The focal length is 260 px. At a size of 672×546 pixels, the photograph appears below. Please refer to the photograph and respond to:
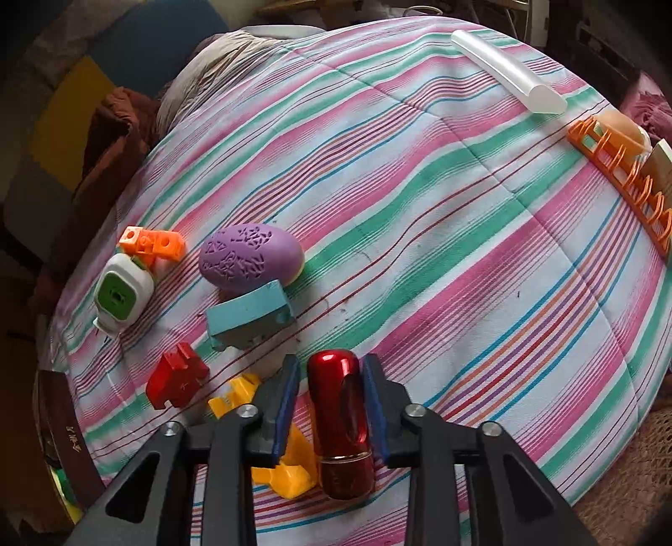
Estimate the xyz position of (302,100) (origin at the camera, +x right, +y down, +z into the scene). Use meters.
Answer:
(-0.027, -0.189, 0.201)

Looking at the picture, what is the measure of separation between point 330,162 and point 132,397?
263 mm

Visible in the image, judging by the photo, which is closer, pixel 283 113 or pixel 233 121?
pixel 283 113

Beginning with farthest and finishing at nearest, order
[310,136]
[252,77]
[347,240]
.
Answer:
[252,77] → [310,136] → [347,240]

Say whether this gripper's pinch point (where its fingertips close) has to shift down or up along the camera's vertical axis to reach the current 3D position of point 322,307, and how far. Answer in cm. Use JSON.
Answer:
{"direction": "up", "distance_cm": 2.9}

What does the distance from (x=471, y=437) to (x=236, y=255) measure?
14.0 cm

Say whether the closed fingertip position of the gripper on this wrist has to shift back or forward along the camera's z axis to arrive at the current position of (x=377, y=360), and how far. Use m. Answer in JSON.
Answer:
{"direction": "back", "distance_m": 0.020}

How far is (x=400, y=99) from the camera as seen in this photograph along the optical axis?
6.62 inches

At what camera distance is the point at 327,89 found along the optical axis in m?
0.197

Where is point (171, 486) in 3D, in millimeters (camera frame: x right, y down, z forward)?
(-42, 52, 45)

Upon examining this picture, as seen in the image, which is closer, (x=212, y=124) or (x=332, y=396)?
(x=332, y=396)

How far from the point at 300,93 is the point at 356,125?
9.6 centimetres

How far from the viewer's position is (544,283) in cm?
10.6

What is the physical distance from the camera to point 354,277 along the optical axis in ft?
0.464

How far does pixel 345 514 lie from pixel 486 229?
0.178 metres

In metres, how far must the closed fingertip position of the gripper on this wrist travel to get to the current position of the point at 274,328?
0.038

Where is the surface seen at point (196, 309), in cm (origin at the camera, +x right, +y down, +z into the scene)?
(-9.8, 1.2, 17.2)

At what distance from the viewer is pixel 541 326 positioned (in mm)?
101

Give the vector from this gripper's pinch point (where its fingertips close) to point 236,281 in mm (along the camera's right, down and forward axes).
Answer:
(-54, -43, 11)

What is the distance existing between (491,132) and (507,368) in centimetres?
16.6

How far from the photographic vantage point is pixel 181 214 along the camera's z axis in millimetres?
206

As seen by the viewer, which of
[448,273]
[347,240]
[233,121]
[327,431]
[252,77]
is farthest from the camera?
[252,77]

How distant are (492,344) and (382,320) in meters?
0.059

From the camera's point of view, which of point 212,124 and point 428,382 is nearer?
point 428,382

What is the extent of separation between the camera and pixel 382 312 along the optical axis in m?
0.131

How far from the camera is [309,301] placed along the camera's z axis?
146 millimetres

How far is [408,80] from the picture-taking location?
172 mm
